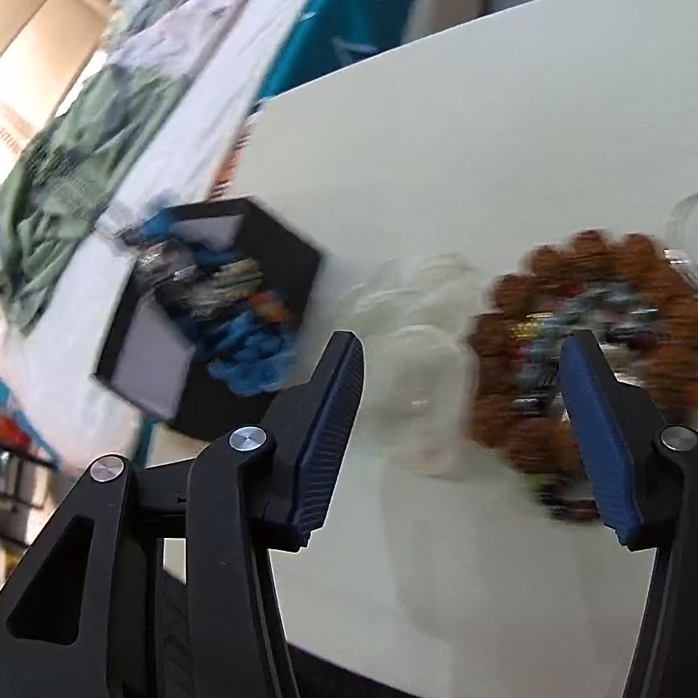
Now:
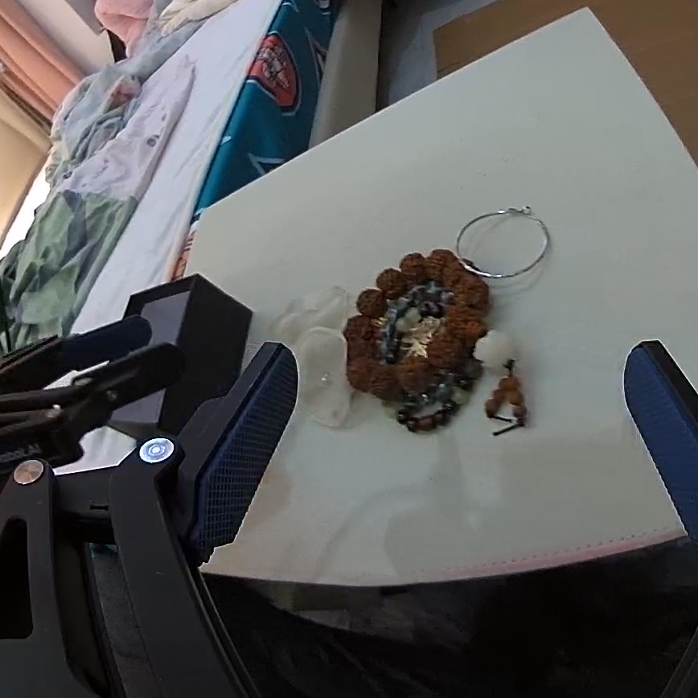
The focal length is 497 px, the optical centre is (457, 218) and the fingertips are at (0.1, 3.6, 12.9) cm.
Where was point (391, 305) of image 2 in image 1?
[545, 307]
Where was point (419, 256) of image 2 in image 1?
[600, 237]
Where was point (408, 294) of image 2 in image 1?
[579, 299]
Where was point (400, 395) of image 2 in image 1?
[555, 468]
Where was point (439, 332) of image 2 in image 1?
[639, 386]
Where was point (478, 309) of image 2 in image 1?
out of view
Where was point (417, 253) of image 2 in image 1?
[597, 232]
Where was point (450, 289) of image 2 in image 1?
[651, 306]
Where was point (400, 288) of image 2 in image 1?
[565, 283]
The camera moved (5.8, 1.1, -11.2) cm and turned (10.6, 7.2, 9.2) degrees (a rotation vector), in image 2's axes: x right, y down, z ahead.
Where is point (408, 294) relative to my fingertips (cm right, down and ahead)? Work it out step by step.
Same point in image 1: (579, 299)
Lens distortion: small
Corrected for the turn = (579, 299) rotated by (-10.6, -7.2, -9.2) degrees = (537, 377)
Parallax in x = 537 − 408 = 129 px
Pixels from centre = 537 − 457 = 80 px
Depth = (focal length × move right − pixels from centre × move ahead) / parallax = (497 × 5.8 − 80 × (-11.2)) / 129 = (2882.6 − (-896)) / 129 = 3778.6 / 129 = 29.3 cm
Right of the camera = (x − centre x) × depth / focal length = (408 − 457) × 29.3 / 497 = -2.9 cm
Down from the camera = (y − centre y) × depth / focal length = (294 − 218) × 29.3 / 497 = 4.5 cm
From the fingertips = (right, down, depth) − fingertips = (-2.9, 4.5, 29.3) − (0.1, 3.6, 12.9) = (-3.0, 0.9, 16.4) cm
Between the fingers? no
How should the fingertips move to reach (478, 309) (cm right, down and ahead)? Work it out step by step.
Same point in image 1: out of view, so can't triangulate
Depth by eye ≈ 25.1 cm
Right of the camera = (x − centre x) × depth / focal length = (478 − 457) × 25.1 / 497 = 1.1 cm
Down from the camera = (y − centre y) × depth / focal length = (309 − 218) × 25.1 / 497 = 4.6 cm
From the fingertips = (right, down, depth) − fingertips = (1.1, 4.6, 25.1) − (0.1, 3.6, 12.9) = (1.0, 1.0, 12.2) cm
Between the fingers? no
